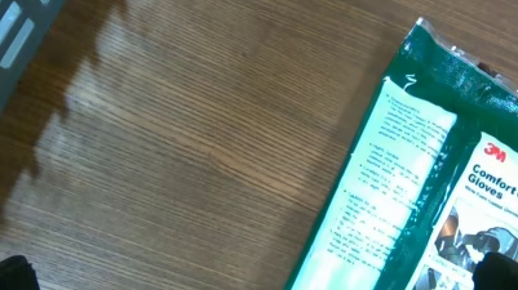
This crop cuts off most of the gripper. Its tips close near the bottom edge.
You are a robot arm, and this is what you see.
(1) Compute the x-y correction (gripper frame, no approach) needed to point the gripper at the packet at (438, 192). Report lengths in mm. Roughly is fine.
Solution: It's 116 mm right and 79 mm down.
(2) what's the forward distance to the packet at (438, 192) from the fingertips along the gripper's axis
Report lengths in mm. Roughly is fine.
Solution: Estimated 150 mm.
